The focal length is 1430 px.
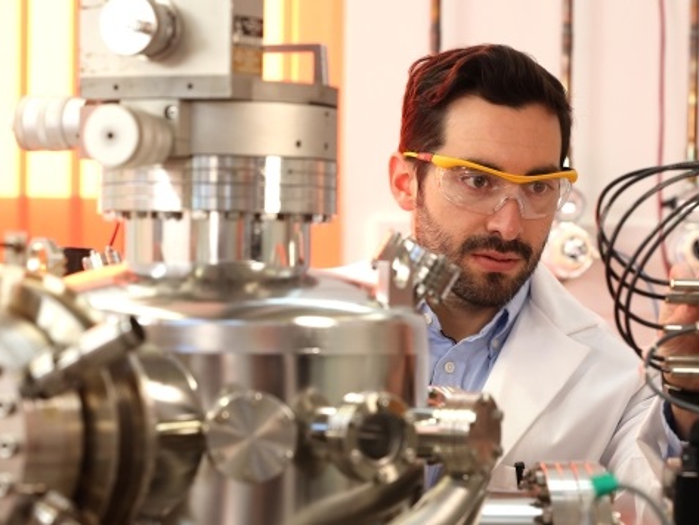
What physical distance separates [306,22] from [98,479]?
234 centimetres

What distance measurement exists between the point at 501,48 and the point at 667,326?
3.40 feet

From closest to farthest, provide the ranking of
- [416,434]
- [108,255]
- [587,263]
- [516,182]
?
[416,434] < [108,255] < [516,182] < [587,263]

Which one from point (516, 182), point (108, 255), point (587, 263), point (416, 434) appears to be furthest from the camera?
point (587, 263)

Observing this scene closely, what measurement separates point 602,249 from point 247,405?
57 cm

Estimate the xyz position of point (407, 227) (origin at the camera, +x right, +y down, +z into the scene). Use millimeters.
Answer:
(115, -71, 2867)

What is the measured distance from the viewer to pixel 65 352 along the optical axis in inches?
24.8

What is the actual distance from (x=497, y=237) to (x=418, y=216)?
0.18m

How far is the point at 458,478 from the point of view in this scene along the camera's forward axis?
758 millimetres

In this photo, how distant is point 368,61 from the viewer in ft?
9.46

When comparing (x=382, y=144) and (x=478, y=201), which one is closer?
(x=478, y=201)

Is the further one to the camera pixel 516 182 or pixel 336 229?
pixel 336 229

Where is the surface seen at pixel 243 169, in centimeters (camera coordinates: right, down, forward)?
(-6, -5, 76)

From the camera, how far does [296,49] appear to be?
83 cm

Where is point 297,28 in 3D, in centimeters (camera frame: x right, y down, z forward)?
(-11, -48, 293)

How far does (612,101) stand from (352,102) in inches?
20.8

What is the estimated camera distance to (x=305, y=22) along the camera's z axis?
2.92m

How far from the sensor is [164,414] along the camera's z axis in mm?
679

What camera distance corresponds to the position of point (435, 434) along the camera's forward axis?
0.75 meters

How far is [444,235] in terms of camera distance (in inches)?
76.3

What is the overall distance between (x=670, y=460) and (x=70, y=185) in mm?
2183

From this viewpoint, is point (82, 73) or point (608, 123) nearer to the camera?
point (82, 73)

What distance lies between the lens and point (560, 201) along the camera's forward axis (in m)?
1.84
